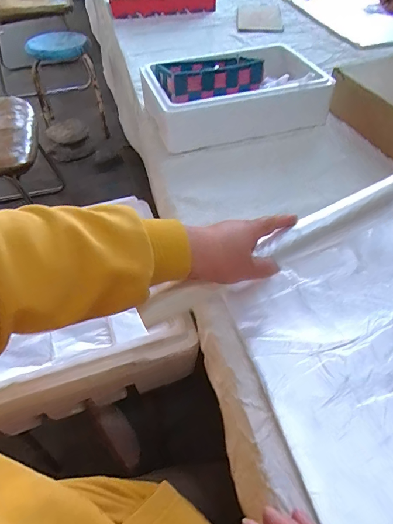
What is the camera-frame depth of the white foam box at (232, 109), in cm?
72.7
